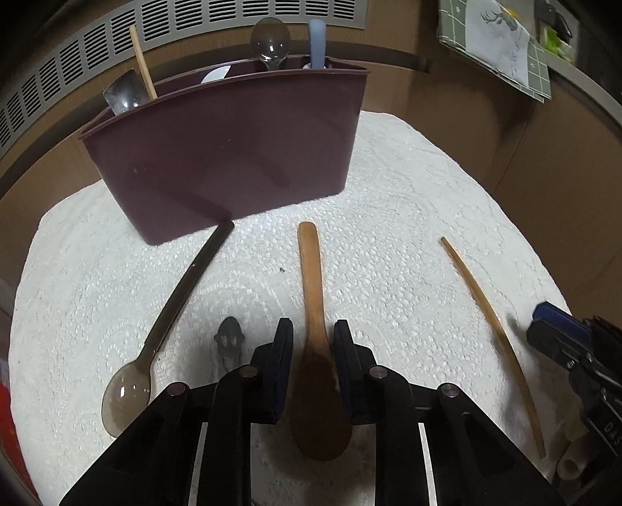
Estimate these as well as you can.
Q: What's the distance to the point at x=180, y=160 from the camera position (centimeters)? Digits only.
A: 11.6
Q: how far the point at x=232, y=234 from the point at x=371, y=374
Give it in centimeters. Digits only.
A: 13.3
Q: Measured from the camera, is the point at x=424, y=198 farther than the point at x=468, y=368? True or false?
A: true
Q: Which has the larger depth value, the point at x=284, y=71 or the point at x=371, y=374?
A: point at x=284, y=71
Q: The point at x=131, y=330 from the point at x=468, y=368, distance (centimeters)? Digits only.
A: 21.5
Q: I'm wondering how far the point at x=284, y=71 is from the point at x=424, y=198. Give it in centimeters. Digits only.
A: 16.0
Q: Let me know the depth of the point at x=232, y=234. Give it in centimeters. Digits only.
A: 16.5
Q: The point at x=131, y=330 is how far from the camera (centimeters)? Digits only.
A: 11.9
